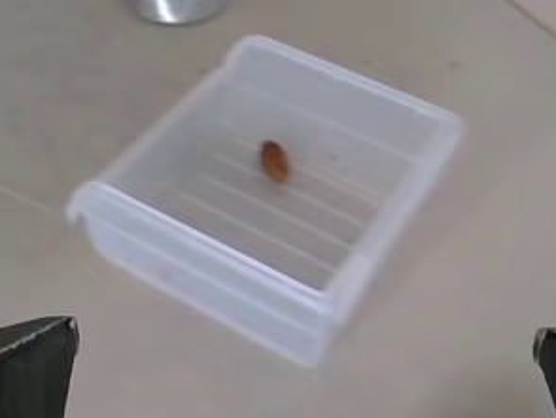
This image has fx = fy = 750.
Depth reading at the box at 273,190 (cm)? Roughly 30.5cm.
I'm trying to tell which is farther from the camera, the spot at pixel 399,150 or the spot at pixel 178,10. The spot at pixel 178,10.
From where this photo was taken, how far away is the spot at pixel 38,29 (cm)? Roughly 36.5cm.
